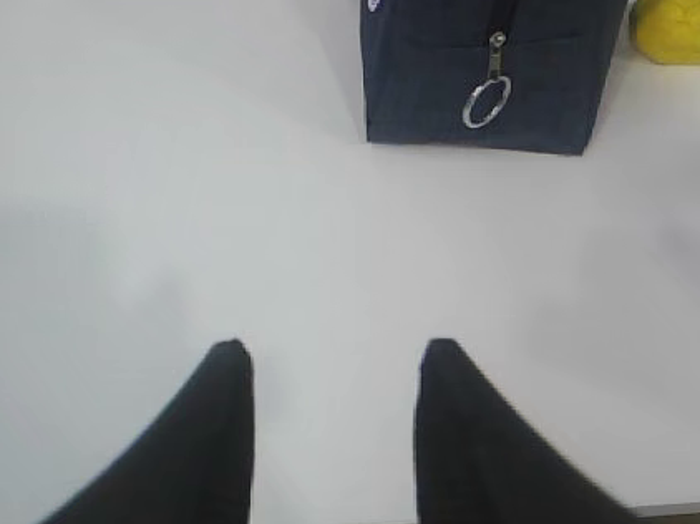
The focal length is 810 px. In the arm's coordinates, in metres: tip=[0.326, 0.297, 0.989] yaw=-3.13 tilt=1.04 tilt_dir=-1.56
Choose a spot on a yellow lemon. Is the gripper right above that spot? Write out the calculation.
Yellow lemon: pixel (692, 22)
Going straight down, the gripper lands: below the image
Error right in the image ≈ 0.217 m
Error up in the image ≈ 0.334 m
Image right, in the arm's axes = (cos(yaw), sin(yaw)) = (cos(-3.13), sin(-3.13)) = (-1.000, -0.012)
Image up, in the arm's axes = (-sin(yaw), cos(yaw)) = (0.012, -1.000)
Move = error right * image right + error up * image up = 0.217 * (-1.000, -0.012) + 0.334 * (0.012, -1.000) = (-0.213, -0.337) m
Target = tip + move = (0.326, 0.297) + (-0.213, -0.337) = (0.113, -0.040) m
Length of the move = sqrt((-0.213)^2 + (-0.337)^2) = 0.399 m
Lined up (within 0.02 m)? 0.399 >= 0.02, so no
